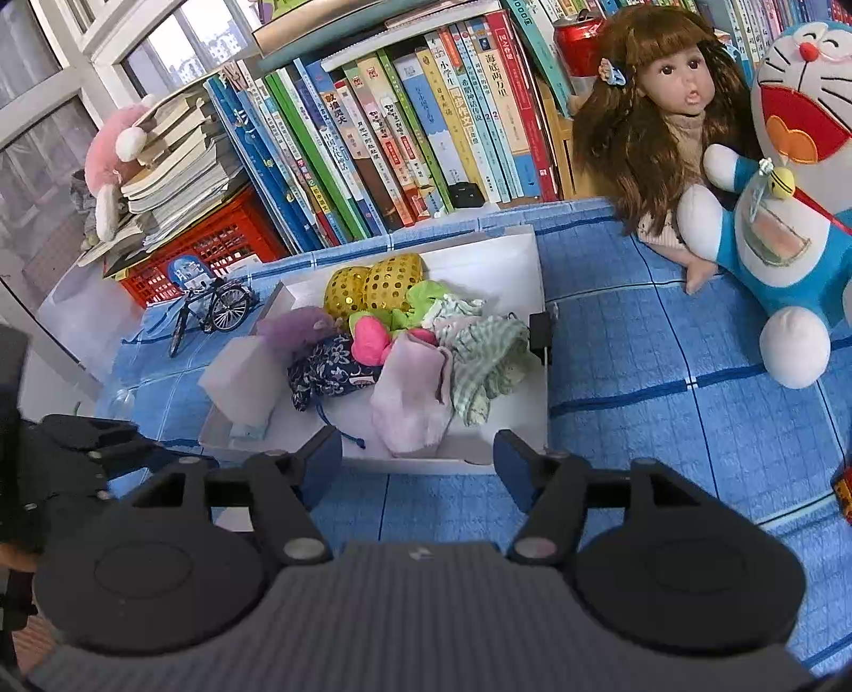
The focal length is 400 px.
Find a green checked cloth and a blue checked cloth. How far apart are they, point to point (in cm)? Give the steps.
Green checked cloth: pixel (489, 352), depth: about 23.4 cm
Blue checked cloth: pixel (655, 371), depth: about 24.4 cm
Difference across the image: about 12.5 cm
Depth difference = 24.4 - 23.4 = 1.0 cm
Straight-line distance = sqrt(difference across the image^2 + depth difference^2) = sqrt(12.5^2 + 1.0^2) = 12.5 cm
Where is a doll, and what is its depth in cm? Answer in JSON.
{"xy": [670, 92], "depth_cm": 22.8}
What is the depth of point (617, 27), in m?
0.224
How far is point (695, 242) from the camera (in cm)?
26.0
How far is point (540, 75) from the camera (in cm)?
36.3
